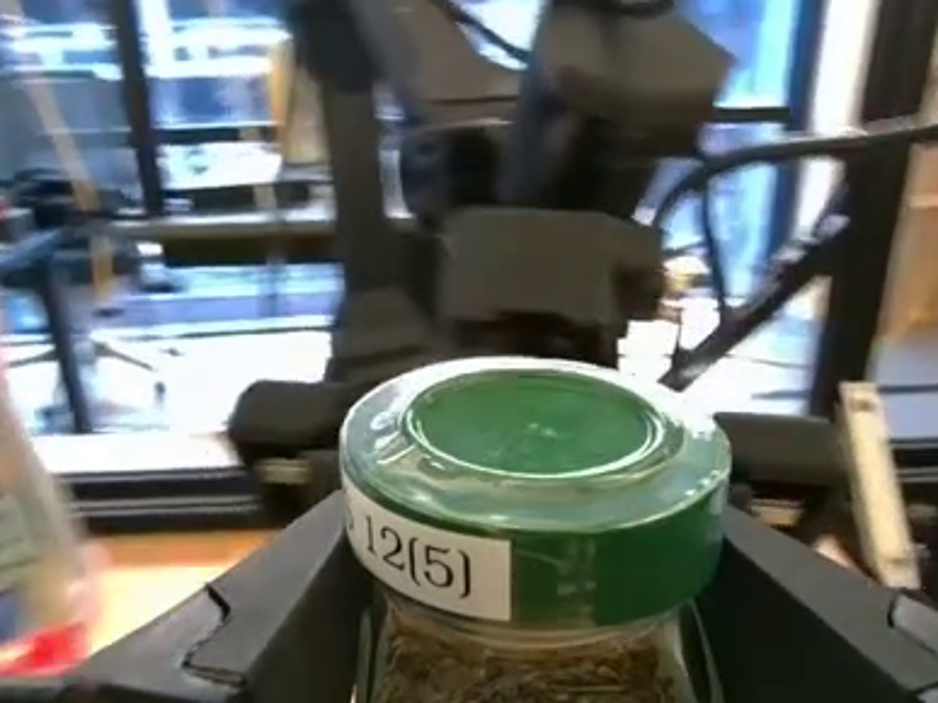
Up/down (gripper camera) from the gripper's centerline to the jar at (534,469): up
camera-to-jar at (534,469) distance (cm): 8.2
